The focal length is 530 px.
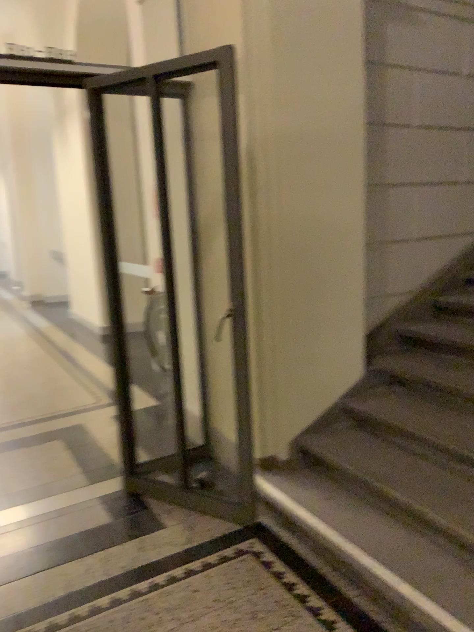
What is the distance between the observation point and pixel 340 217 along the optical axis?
2.73 metres

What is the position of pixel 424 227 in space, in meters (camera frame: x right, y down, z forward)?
(1.24, -0.58, 3.52)

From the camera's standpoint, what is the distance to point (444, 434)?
7.84 feet

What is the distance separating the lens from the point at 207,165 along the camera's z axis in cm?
279

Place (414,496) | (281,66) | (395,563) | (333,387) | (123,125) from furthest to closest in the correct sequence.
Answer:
(123,125) → (333,387) → (281,66) → (414,496) → (395,563)

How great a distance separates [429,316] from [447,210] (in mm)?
826

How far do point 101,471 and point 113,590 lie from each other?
1069mm

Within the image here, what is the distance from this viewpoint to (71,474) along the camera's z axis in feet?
10.2

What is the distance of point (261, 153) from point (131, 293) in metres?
2.72

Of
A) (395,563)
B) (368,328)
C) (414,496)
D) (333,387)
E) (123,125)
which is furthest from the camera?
(123,125)

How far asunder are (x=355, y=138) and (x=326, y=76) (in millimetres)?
330

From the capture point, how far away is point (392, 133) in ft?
10.7

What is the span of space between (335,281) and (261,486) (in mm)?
1109

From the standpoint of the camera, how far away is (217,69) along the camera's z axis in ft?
7.39

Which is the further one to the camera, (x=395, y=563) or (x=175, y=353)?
(x=175, y=353)

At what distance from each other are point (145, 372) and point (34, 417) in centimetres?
98

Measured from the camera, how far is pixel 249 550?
2307 mm

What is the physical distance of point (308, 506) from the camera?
2381 mm

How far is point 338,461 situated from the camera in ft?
8.27

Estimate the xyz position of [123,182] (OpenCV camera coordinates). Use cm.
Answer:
(-102, -118, 473)

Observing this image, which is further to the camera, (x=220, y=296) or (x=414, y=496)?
(x=220, y=296)

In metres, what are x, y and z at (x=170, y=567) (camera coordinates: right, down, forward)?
(-0.28, 1.07, 2.22)

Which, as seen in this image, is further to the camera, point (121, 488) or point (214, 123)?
point (121, 488)
